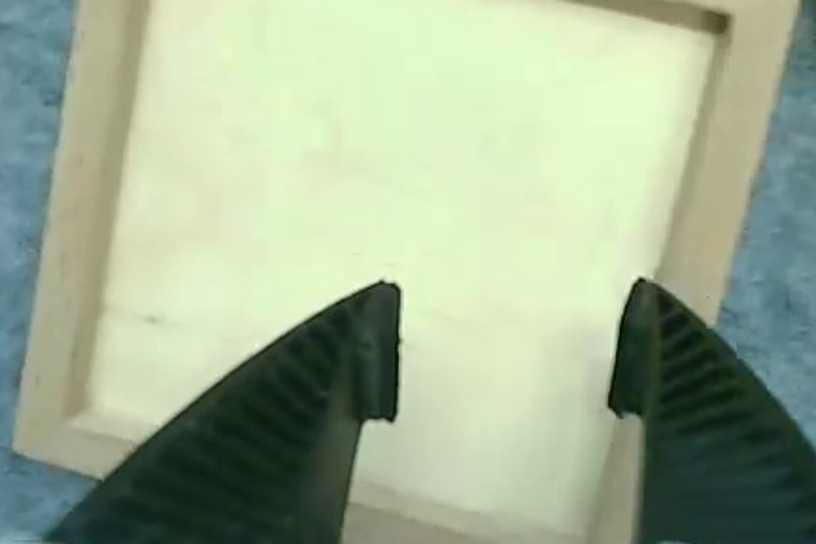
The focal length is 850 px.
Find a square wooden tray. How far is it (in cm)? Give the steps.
Position in the image: (348, 80)
Endpoints: (56, 153), (722, 293)
Apparent size = √((722 − 56)² + (293 − 153)²) = 681 px
Actual size ≈ 12.1 cm
Depth = focal length × actual size ÷ apparent size = 850 × 12.1 ÷ 681 = 15.1 cm
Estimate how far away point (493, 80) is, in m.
0.15
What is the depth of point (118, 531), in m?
0.08
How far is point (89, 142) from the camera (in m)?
0.15
